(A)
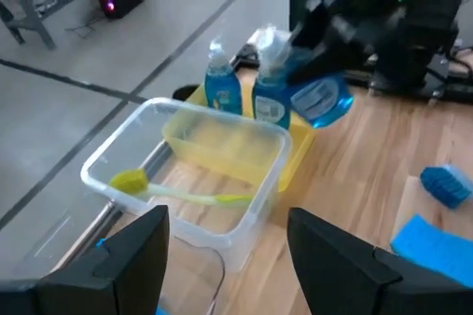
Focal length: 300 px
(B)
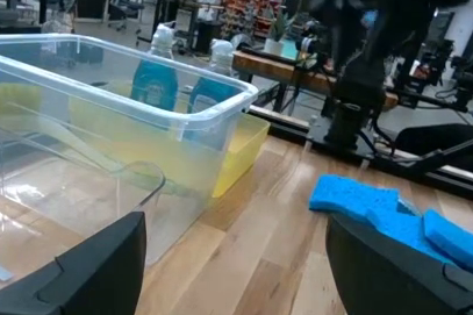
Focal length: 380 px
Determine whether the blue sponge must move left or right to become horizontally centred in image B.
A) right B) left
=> B
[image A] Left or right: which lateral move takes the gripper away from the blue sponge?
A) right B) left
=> B
